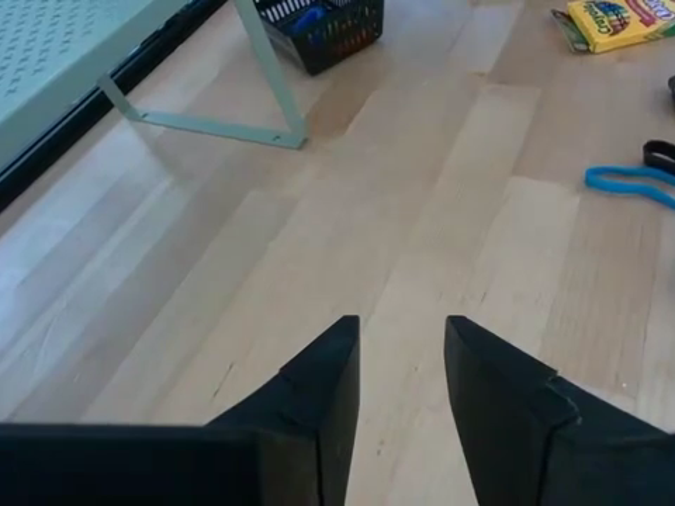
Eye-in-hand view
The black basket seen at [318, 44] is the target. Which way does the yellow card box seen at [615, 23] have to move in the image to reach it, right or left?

Left

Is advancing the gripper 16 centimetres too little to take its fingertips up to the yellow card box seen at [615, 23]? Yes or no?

Yes

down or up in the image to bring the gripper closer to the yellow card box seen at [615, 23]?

Up

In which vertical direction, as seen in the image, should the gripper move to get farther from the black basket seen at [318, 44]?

Down

